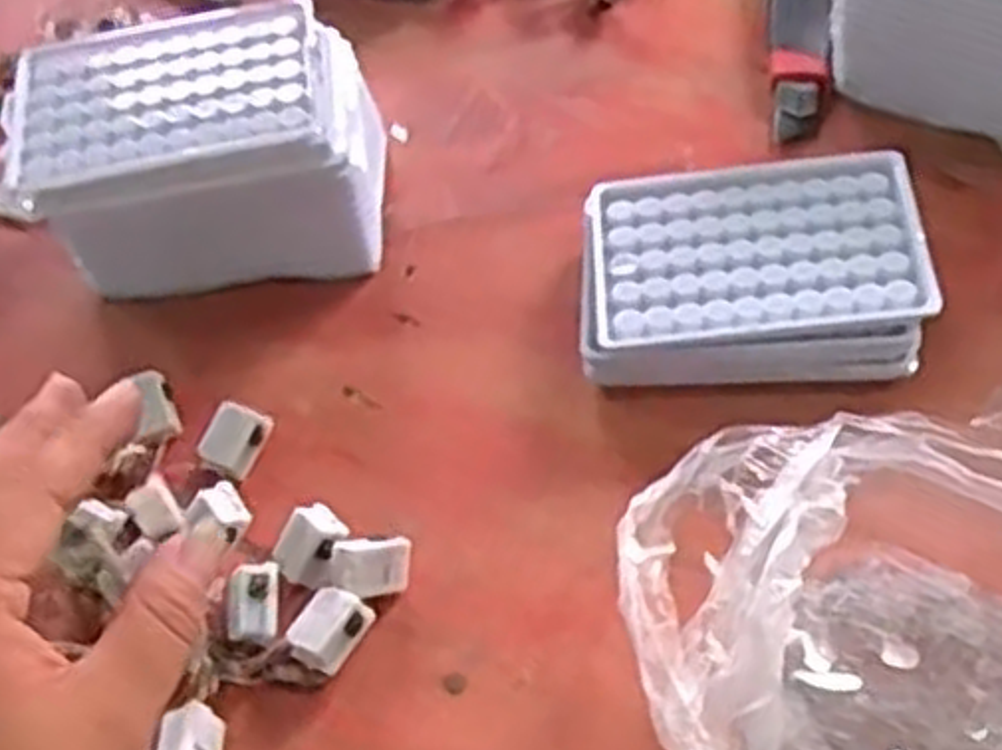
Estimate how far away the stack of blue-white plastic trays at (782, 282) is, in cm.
53.8
